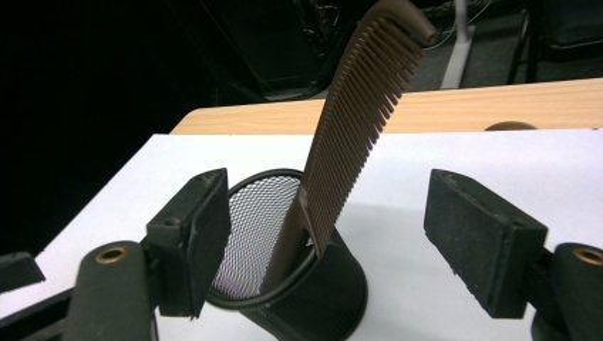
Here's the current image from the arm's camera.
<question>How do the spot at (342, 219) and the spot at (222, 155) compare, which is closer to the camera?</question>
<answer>the spot at (342, 219)</answer>
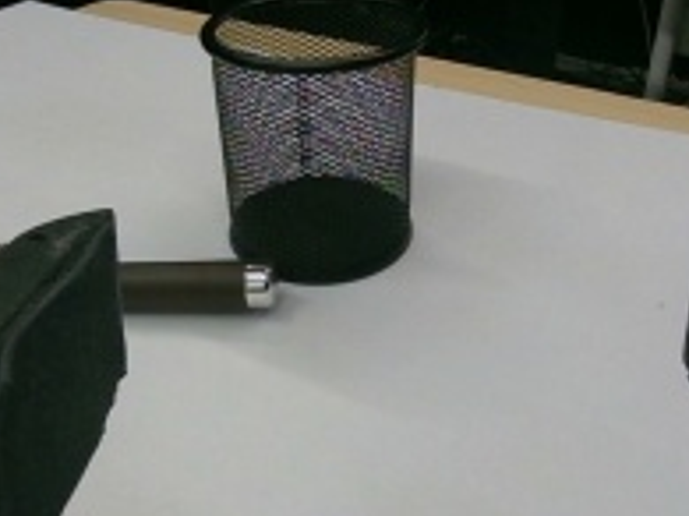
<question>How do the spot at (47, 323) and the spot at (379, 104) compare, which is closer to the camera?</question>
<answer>the spot at (47, 323)</answer>
